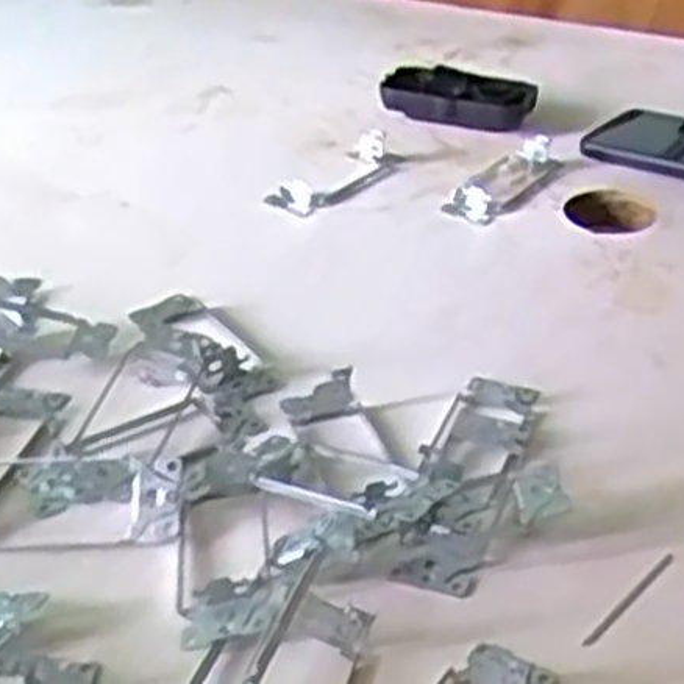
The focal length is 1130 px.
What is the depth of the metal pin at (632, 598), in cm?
45.5
